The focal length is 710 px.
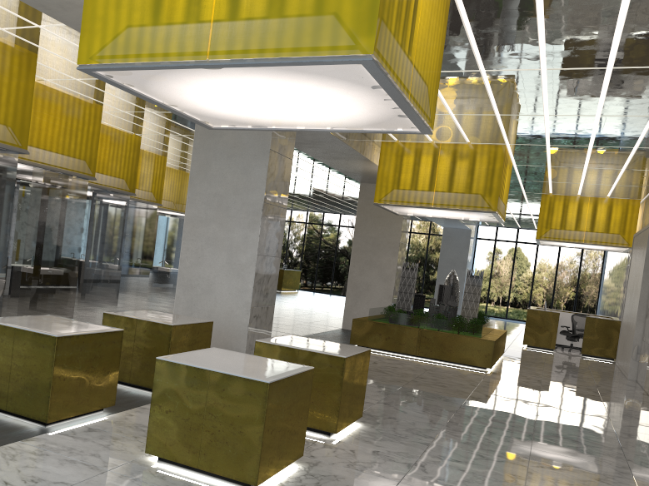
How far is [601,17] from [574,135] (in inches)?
326

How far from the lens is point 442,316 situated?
855 inches

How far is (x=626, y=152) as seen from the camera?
66.9 feet

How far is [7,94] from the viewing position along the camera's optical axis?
12777mm

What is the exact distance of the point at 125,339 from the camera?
35.7 feet

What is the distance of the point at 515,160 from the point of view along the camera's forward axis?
22881 mm

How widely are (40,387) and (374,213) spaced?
2021cm

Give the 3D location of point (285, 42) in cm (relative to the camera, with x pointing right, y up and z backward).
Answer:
(-35, 180, -662)

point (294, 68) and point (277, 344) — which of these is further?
point (277, 344)

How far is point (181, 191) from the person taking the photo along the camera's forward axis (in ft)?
111

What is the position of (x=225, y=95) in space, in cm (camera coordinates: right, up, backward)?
(-111, 169, -822)

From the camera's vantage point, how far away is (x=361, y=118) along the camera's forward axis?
9.08 m

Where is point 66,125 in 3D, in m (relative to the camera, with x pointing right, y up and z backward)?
(-6.36, 3.04, -17.16)

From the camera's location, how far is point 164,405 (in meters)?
7.39

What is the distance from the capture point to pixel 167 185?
3248 centimetres

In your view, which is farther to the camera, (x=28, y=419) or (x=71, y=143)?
(x=71, y=143)

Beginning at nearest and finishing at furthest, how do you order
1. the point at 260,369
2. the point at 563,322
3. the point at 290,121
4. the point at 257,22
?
1. the point at 257,22
2. the point at 260,369
3. the point at 290,121
4. the point at 563,322

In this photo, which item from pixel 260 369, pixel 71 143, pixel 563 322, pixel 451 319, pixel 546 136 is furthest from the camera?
pixel 563 322

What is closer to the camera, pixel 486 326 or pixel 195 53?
pixel 195 53

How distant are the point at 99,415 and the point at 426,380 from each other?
31.6 feet

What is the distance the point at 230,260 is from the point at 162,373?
6.48 m

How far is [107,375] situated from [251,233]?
5301mm

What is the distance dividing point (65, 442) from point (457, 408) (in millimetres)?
8469
